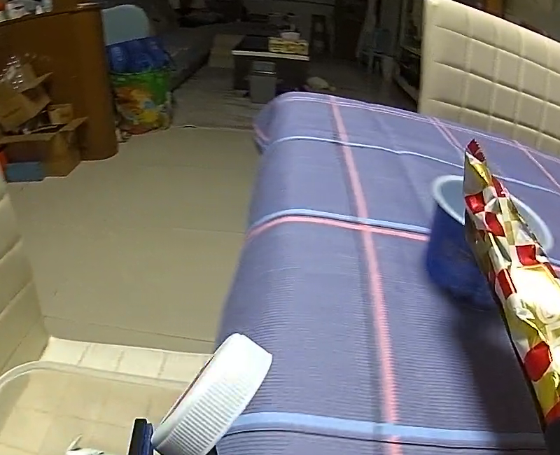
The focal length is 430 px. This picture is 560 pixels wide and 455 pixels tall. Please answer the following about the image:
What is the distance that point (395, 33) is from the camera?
15.692 feet

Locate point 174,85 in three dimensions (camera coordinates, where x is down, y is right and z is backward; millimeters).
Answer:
(-1210, -803, -3384)

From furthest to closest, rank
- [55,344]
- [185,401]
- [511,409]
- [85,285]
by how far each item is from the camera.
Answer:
[85,285], [55,344], [511,409], [185,401]

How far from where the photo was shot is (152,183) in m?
1.967

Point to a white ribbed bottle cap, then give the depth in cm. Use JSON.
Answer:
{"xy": [213, 401], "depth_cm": 9.1}

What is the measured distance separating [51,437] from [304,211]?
405 mm

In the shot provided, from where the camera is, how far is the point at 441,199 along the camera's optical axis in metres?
0.246

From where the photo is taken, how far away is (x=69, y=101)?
198.9cm

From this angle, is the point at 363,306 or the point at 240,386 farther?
the point at 363,306

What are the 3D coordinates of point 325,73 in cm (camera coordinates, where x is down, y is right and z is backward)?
(-163.4, 54.2, -438.1)

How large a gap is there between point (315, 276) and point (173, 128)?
2552mm

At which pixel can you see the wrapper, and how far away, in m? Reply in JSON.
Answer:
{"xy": [528, 301], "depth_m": 0.168}

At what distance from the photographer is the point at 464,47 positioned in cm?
65.8

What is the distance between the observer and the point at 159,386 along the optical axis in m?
0.337

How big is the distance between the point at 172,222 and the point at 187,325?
572 millimetres

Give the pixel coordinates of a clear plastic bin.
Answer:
(3, 407)

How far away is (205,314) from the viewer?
1.270 meters

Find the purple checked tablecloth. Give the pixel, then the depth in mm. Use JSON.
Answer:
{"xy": [346, 336], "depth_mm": 213}

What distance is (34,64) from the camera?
1871 mm

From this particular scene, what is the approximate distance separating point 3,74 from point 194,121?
1.267 metres
